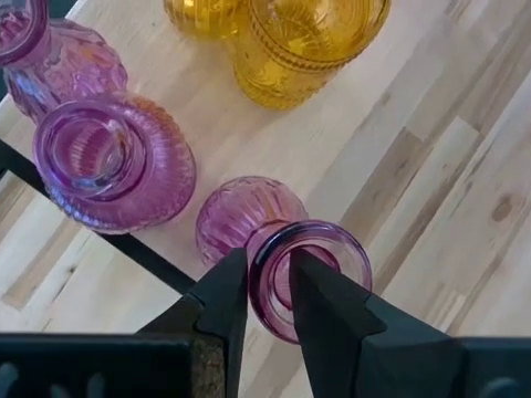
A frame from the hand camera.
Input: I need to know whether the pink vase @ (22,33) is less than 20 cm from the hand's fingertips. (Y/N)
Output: Y.
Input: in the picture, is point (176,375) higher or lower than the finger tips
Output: Lower.
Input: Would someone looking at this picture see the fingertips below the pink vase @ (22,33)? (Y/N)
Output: Y.
